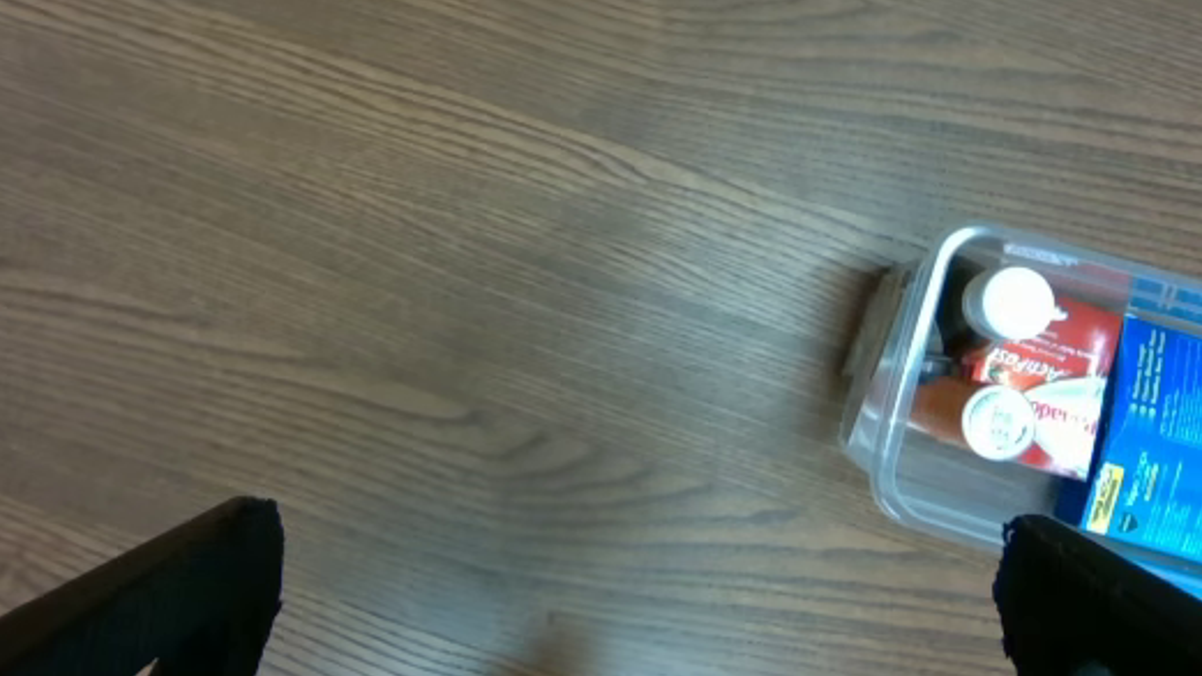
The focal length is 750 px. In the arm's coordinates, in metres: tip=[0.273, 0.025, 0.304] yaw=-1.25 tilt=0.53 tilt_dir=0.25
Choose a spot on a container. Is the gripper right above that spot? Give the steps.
Container: pixel (1196, 308)
Going straight down, the gripper lands at: (611, 382)
Error right in the picture ≈ 0.262 m
Error up in the picture ≈ 0.039 m
Picture right, in the arm's axes = (cos(yaw), sin(yaw)) = (cos(-1.25), sin(-1.25)) = (0.315, -0.949)
Picture up, in the arm's axes = (-sin(yaw), cos(yaw)) = (0.949, 0.315)
Move = error right × picture right + error up × picture up = 0.262 × (0.315, -0.949) + 0.039 × (0.949, 0.315) = (0.120, -0.236) m
Goal = tip + move = (0.273, 0.025) + (0.120, -0.236) = (0.393, -0.211) m
Distance to move = √(0.120² + (-0.236)²) = 0.265 m
Lined up (within 0.02 m)? 0.265 ≥ 0.02, so no
